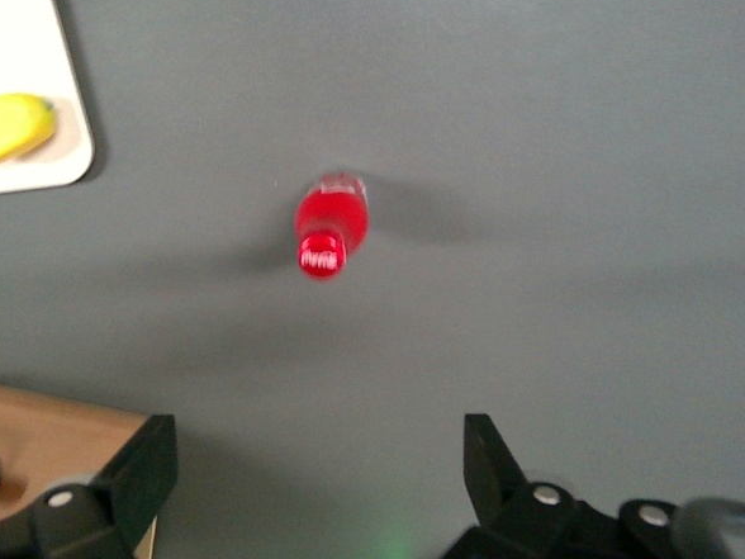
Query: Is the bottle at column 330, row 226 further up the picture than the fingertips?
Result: Yes.
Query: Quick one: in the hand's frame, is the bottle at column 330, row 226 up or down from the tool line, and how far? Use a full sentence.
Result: For the arm to point straight at the bottle at column 330, row 226, its up/down shift in the gripper's frame is 0.053 m up.
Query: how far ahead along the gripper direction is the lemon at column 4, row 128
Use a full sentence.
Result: Moving straight along its axis, the tool tip reaches the level of the lemon at column 4, row 128 after 0.255 m.
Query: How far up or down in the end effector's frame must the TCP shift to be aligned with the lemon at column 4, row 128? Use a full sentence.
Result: The up/down offset of the lemon at column 4, row 128 from the tool axis, in the gripper's frame, is 0.125 m up.
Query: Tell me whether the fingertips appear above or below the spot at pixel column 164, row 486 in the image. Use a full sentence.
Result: The fingertips appear above the spot at pixel column 164, row 486 in the image.
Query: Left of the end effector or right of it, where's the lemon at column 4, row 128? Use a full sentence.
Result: Measured against the claw, the lemon at column 4, row 128 lies left.
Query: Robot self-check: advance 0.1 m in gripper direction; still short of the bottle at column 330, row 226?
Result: yes
